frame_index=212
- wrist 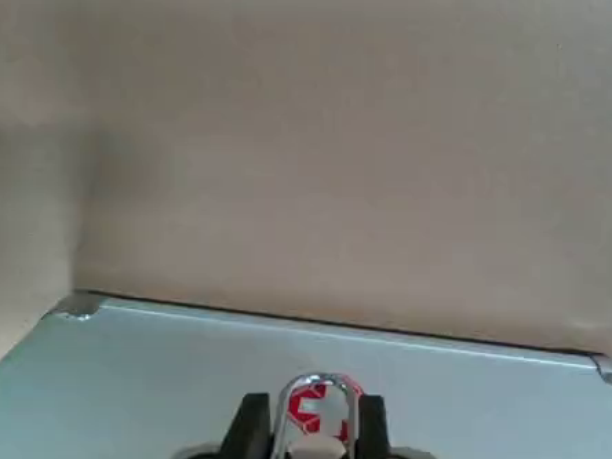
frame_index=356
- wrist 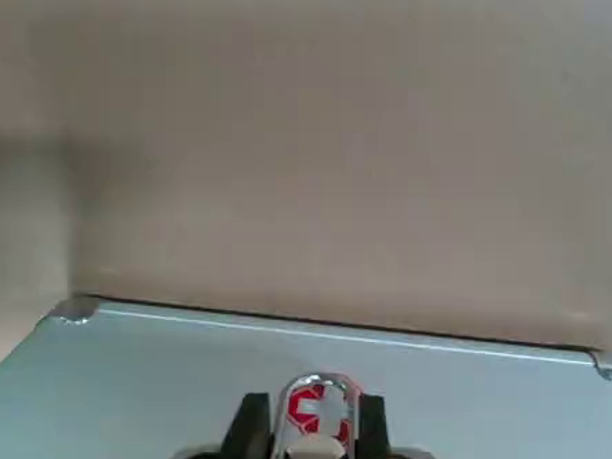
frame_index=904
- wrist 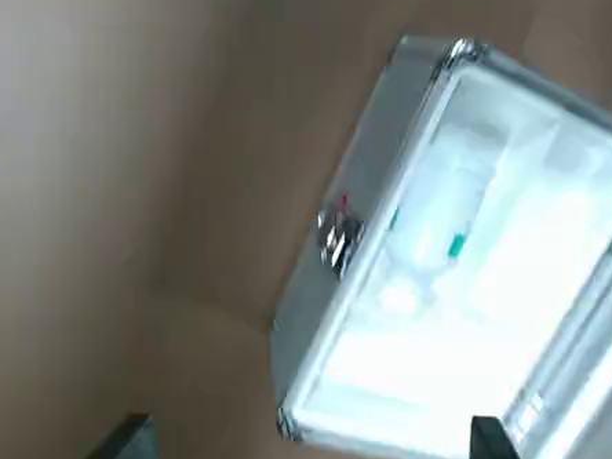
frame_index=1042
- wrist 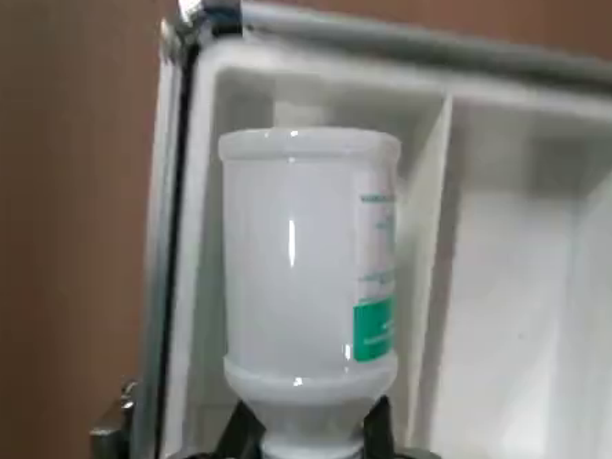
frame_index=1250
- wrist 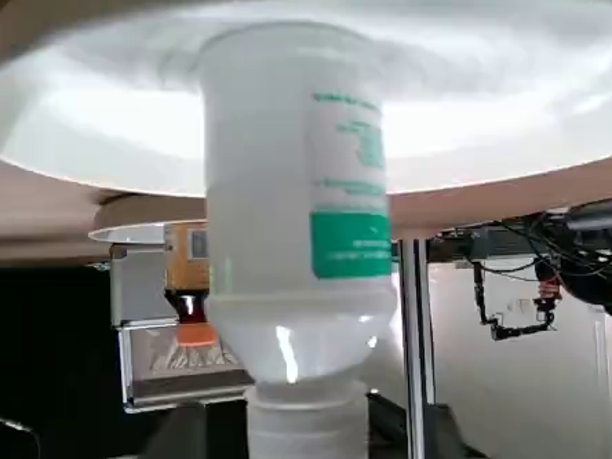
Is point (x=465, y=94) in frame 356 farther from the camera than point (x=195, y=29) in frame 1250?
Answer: yes
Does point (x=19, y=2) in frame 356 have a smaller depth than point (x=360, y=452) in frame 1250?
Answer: no
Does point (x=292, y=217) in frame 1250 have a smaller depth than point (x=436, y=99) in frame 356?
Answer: yes
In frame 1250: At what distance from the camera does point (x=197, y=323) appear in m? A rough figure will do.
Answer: 0.39
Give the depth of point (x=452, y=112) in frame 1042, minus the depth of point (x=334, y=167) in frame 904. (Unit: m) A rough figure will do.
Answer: -0.24
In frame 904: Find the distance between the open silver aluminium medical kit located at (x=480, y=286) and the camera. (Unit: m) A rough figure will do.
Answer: 0.31
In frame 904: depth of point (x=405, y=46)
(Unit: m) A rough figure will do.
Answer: 0.34
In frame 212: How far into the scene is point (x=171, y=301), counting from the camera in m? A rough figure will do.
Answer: 0.24
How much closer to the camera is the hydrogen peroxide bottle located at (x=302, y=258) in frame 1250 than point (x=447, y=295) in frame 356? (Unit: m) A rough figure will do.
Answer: 0.10
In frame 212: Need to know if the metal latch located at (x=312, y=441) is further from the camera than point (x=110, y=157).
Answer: no
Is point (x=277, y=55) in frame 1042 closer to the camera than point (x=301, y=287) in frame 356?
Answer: yes
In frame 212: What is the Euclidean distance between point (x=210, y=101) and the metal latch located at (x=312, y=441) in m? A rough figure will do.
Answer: 0.12
